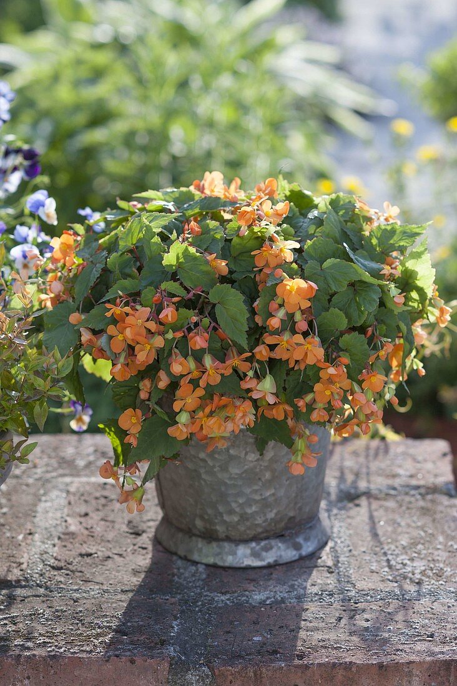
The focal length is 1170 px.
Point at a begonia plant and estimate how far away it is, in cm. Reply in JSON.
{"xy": [239, 317], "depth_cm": 109.2}
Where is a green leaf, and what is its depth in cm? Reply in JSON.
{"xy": [416, 276], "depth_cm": 116.8}
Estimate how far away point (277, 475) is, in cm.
122.3
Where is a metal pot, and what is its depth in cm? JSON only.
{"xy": [242, 503], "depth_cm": 122.7}
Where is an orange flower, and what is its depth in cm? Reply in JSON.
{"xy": [296, 293], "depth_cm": 108.2}
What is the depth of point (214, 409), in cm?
111.8
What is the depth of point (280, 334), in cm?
111.6
